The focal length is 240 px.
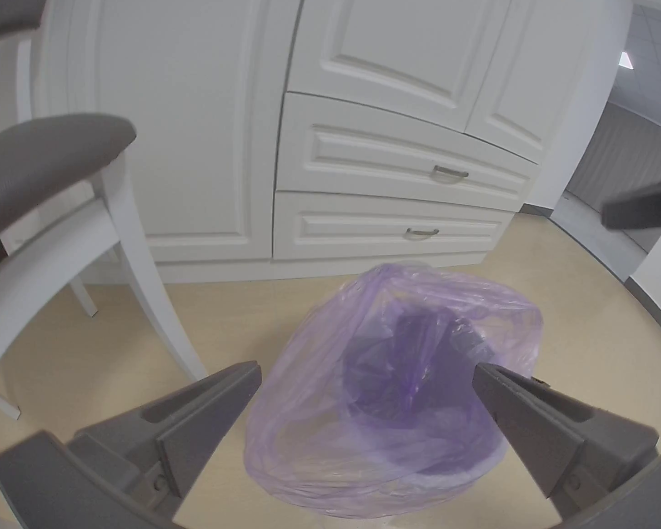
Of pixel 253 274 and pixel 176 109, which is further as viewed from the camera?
pixel 253 274

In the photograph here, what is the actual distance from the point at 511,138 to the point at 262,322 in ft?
2.59

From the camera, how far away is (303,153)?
41.2cm

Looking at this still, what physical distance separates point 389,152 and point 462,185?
0.24m

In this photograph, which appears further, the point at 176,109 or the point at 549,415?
the point at 176,109

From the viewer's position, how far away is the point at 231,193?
17.19 inches

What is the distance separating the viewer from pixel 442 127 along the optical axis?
0.42m

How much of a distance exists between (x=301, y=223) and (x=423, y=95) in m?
0.37

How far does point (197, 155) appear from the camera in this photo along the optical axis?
37.1 cm

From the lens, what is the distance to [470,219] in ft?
2.09

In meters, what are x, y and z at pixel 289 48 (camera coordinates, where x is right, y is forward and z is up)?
(-0.076, 0.284, 0.333)

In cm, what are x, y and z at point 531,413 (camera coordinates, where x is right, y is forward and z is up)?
(5.8, 4.8, -4.6)

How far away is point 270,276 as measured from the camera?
0.62 meters

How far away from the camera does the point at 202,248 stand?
50.3 cm

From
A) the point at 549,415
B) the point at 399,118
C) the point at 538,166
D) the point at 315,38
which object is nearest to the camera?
the point at 549,415

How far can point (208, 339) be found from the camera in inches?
18.88

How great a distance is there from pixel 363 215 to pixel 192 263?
42.7 centimetres

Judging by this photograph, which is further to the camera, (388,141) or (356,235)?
(356,235)

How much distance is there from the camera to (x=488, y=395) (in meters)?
0.07

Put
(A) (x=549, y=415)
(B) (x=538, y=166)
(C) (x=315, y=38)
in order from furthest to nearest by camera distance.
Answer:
(B) (x=538, y=166) → (C) (x=315, y=38) → (A) (x=549, y=415)

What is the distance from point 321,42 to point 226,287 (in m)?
0.56

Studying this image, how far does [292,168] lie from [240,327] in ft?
1.18

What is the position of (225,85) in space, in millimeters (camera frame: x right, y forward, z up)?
(-176, 304, 279)
